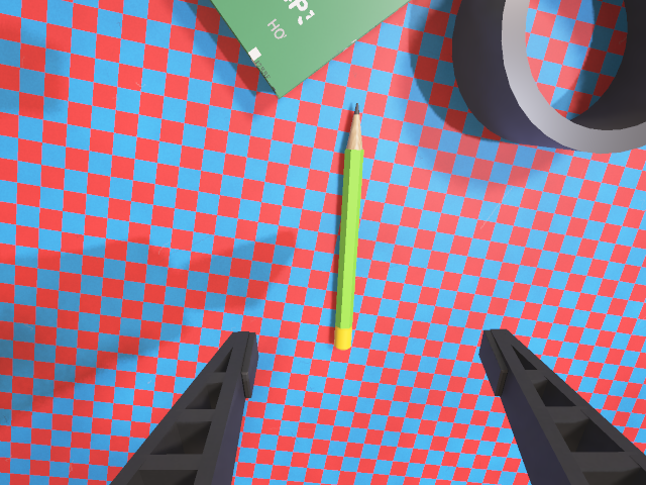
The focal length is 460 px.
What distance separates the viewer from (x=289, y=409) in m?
0.25

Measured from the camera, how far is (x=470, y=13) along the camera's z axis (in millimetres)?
189

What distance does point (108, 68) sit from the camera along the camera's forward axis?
0.647ft

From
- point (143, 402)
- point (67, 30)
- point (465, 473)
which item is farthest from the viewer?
point (465, 473)

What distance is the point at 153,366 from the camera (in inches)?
9.32

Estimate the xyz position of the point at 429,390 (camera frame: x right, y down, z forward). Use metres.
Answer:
(0.060, 0.083, 0.257)

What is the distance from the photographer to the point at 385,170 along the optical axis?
221 millimetres

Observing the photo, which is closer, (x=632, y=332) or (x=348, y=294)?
(x=348, y=294)

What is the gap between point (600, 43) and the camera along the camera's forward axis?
8.47 inches

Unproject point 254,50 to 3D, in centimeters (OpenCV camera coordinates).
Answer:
(-2.7, -7.5, 17.9)

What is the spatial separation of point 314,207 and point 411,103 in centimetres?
6.7

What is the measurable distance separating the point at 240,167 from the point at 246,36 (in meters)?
0.06

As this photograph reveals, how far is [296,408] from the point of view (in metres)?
0.25

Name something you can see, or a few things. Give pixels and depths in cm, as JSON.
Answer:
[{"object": "pencil", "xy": [349, 234], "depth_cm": 21.9}]

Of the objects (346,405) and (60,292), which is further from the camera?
(346,405)

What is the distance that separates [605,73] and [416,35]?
95 millimetres

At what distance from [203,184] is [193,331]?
2.99 inches

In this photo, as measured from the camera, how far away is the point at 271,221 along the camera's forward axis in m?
0.22
